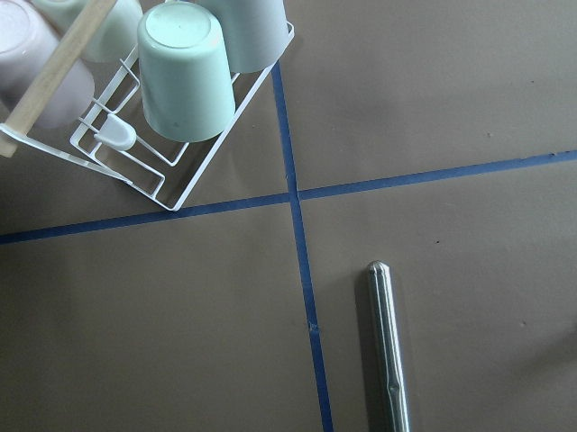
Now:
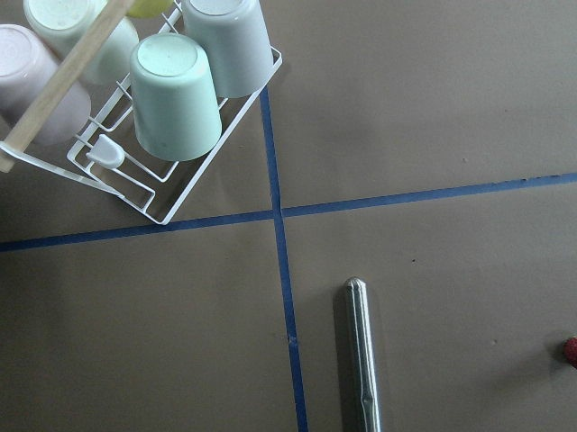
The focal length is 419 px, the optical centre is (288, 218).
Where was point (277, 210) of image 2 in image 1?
[293, 192]
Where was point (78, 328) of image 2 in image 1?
[89, 322]
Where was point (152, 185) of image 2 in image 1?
[162, 170]
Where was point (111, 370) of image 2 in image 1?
[125, 364]
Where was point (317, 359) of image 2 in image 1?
[340, 347]
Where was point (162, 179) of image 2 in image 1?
[172, 163]
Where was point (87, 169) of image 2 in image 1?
[91, 154]
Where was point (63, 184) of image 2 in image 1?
[67, 171]
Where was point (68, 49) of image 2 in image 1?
[69, 21]
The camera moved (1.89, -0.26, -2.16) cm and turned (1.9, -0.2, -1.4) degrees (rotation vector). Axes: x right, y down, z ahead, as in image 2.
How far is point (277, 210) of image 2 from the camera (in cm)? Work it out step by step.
Match in image 1: (293, 192)
Lens distortion: small
Corrected for the turn = (293, 192) rotated by (-1.9, 0.2, 1.4) degrees = (295, 206)
Shift in x = 295 − 277 = 18 px
Pixels from centre = 295 − 288 = 7 px
Depth = (focal length × move right − pixels from centre × move ahead) / shift = (419 × 1.89 − 7 × (-2.16)) / 18 = (791.91 − (-15.12)) / 18 = 807.03 / 18 = 44.8 cm
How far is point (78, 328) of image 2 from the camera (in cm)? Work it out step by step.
Match in image 1: (89, 322)
Lens distortion: small
Corrected for the turn = (89, 322) rotated by (-1.9, 0.2, 1.4) degrees = (86, 332)
Shift in x = 86 − 78 = 8 px, too small to triangulate
Depth by eye ≈ 44.4 cm
